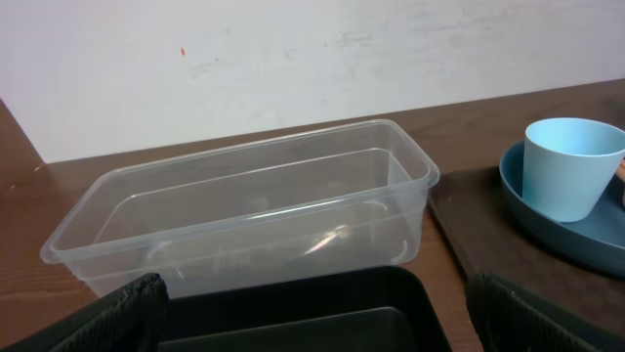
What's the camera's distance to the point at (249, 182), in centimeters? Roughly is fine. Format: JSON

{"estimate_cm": 35}

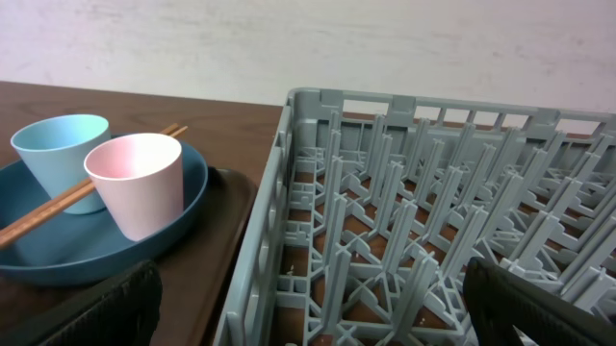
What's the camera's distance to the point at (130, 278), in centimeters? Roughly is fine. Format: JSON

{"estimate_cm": 8}

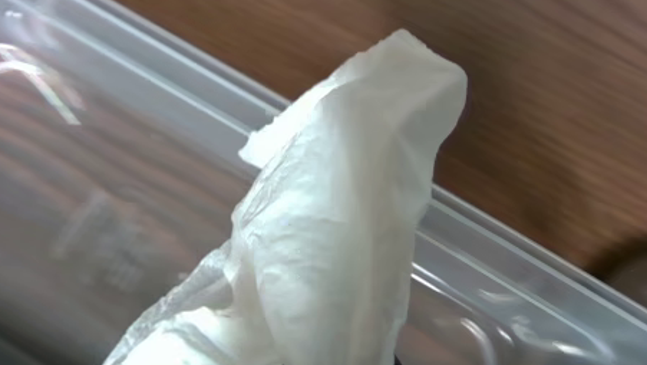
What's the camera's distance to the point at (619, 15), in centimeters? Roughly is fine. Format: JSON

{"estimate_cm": 25}

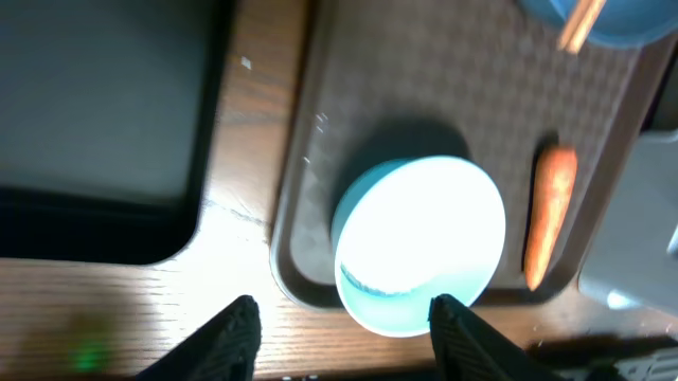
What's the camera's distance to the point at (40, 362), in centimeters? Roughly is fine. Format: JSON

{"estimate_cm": 20}

